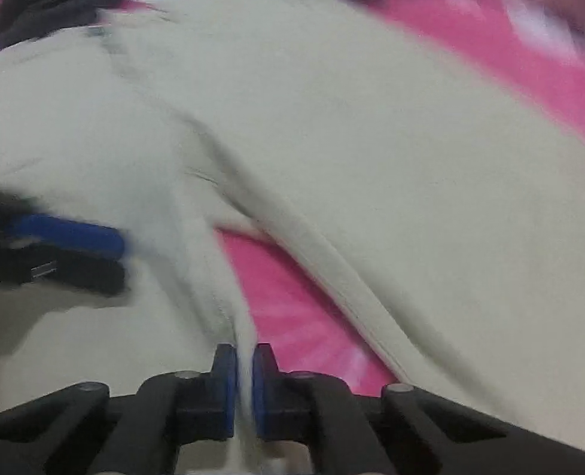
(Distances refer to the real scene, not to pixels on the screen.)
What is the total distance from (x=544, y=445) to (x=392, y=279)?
0.139 meters

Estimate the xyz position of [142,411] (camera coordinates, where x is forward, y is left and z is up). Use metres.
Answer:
(0.078, 0.028, -0.034)

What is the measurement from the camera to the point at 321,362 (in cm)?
16.9

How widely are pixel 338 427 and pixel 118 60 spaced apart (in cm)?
35.9

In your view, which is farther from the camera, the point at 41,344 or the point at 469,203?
the point at 469,203

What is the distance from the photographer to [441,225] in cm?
23.5

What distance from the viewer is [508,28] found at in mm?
449

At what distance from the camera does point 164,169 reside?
24.3 cm

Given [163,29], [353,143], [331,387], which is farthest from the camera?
[163,29]

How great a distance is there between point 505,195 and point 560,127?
12.1 cm

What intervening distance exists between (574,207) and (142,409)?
0.925 ft

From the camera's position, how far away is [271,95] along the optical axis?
1.005ft

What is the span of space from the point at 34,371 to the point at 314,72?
28.4 centimetres

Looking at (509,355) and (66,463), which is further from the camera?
(509,355)

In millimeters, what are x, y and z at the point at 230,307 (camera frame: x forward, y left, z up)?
(172, 24, -27)

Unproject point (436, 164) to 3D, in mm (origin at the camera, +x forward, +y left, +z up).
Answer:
(268, -90, 45)

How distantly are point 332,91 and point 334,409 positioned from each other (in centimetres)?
27.2

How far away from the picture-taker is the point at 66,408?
75 mm

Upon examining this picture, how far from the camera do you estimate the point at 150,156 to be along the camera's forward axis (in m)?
0.249

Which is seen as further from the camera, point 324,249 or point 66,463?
point 324,249

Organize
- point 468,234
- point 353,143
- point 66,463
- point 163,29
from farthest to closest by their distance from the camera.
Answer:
point 163,29 > point 353,143 > point 468,234 > point 66,463

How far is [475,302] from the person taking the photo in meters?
0.202

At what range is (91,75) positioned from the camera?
324 mm
